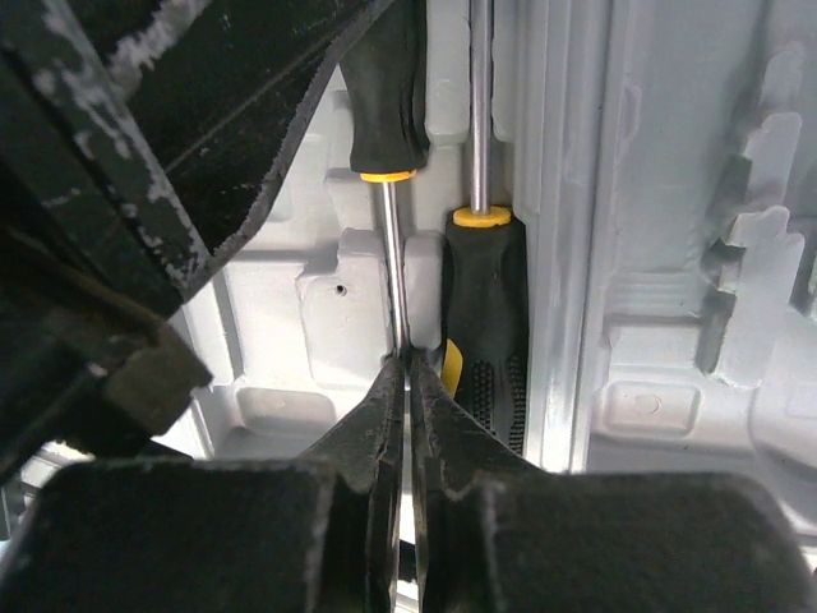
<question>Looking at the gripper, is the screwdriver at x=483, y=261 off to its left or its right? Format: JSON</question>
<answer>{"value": "right"}</answer>
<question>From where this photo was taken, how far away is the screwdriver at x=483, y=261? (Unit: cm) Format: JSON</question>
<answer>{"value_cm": 12.2}</answer>
